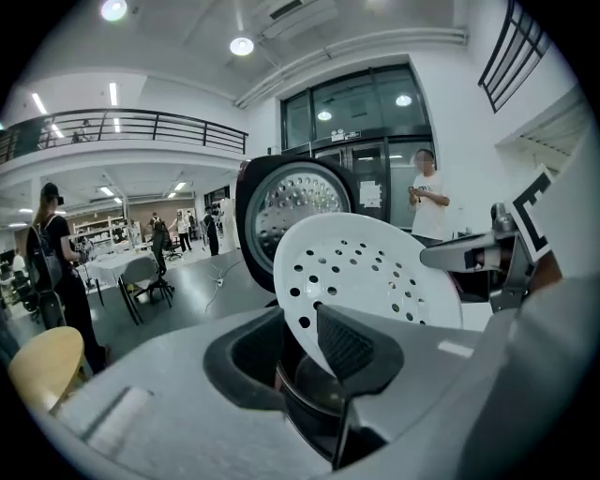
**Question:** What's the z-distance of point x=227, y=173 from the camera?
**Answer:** 12.7 feet or so.

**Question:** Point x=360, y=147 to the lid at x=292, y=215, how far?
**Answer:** 10.3 feet or so.

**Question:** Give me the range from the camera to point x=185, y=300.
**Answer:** Around 5.1 feet.

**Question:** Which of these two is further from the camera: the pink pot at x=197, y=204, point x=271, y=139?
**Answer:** This photo doesn't show any pink pot.

